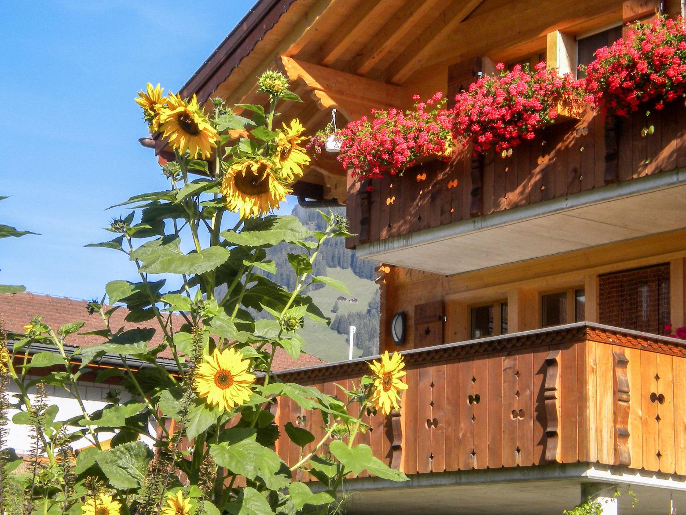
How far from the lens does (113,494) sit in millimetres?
3797

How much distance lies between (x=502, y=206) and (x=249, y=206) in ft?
25.8

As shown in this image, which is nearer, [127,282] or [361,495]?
[127,282]

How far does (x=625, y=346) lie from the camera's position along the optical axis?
9.36 m

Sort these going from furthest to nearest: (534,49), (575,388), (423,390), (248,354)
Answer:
(534,49) → (423,390) → (575,388) → (248,354)

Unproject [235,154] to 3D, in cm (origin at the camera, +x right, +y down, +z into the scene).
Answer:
(-43, -41, 434)

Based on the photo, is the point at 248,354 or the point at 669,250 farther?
the point at 669,250

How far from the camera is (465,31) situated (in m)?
13.8

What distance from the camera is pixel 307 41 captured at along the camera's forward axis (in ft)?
43.5

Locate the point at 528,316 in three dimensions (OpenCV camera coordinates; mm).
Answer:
(2291, 730, 13684)

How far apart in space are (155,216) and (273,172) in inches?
24.0

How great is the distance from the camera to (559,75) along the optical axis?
11.1 m

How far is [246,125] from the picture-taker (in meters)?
4.78

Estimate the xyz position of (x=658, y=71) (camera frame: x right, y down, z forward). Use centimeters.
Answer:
(285, -168, 1003)

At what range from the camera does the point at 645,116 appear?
10.5 metres

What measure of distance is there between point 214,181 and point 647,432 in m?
6.10

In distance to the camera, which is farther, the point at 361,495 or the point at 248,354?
the point at 361,495

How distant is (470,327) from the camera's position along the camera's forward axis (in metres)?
14.5

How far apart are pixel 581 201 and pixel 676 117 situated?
128 cm

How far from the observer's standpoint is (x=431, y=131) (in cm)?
1223

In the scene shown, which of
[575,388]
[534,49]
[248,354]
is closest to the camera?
[248,354]

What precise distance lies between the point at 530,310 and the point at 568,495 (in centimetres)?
351

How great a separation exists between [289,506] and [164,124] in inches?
62.0
